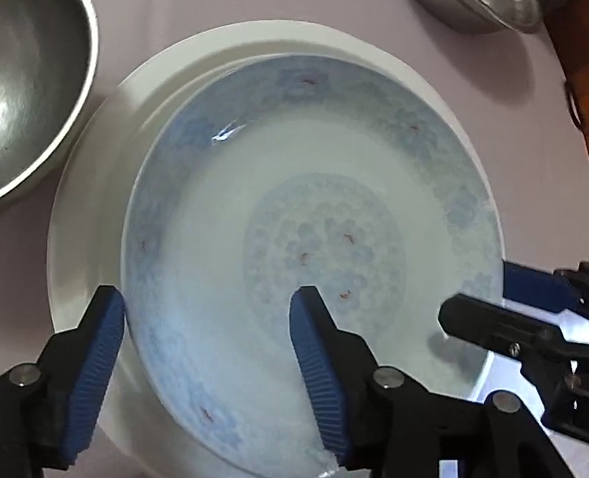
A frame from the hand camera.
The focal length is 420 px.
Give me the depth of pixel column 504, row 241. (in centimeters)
25 cm
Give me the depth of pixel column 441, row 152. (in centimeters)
20 cm
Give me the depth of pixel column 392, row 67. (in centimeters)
20 cm
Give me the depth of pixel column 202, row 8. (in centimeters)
19 cm
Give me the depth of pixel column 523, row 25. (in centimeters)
24 cm
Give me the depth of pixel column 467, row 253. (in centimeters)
20 cm
